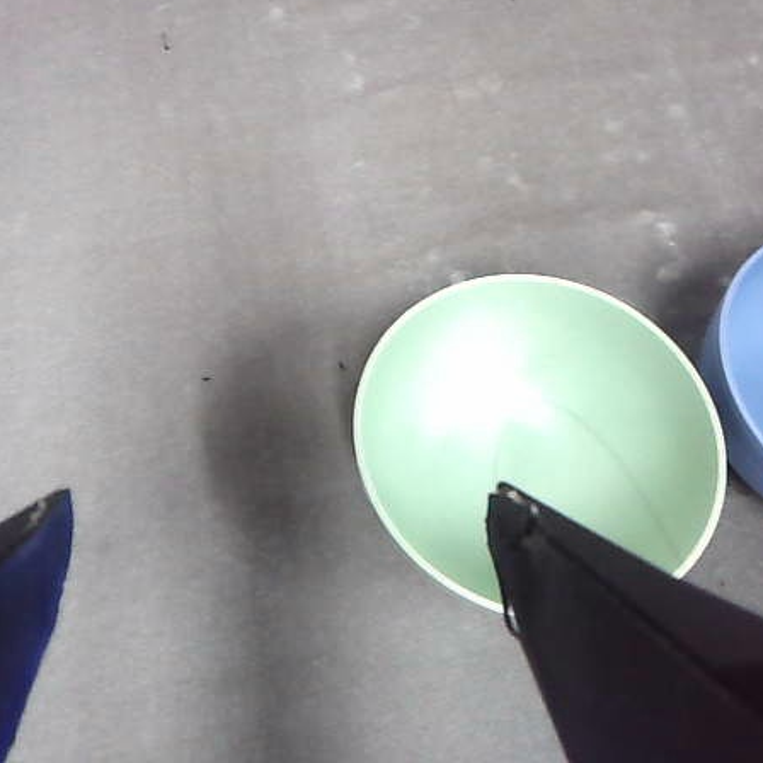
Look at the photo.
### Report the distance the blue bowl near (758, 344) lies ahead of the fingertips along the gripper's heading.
25.8 cm

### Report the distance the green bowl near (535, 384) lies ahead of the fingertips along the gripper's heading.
24.6 cm

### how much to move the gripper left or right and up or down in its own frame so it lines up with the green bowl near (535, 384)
12.8 cm to the right and 7.8 cm down

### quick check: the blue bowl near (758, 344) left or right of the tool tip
Right

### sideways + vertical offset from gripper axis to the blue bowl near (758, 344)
24.3 cm to the right and 6.2 cm down

